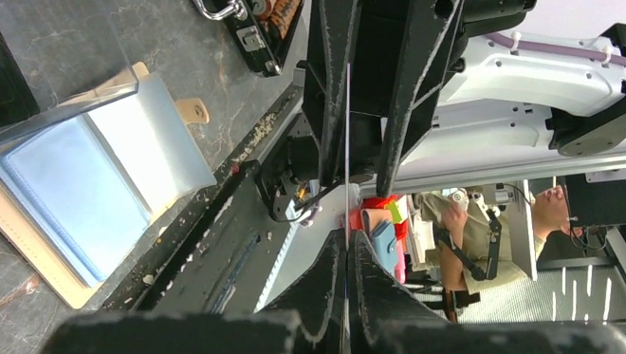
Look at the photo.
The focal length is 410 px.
Q: So how far away from us is pixel (108, 131) in this picture?
A: 11.7 inches
Q: Judge whether pixel (271, 156) lies more than 8.9 inches away from the camera. True or false?
A: True
Q: Say the depth of pixel (91, 105).
A: 11.5 inches
Q: How far away from the viewer does pixel (406, 123) sit?
A: 6.3 inches
Q: i need the depth for pixel (328, 54)
A: 6.4 inches
Q: How far into the scene is pixel (344, 256), counting from the camera?
A: 4.4 inches
Q: Please report the distance between the lens and pixel (37, 285).
A: 9.8 inches
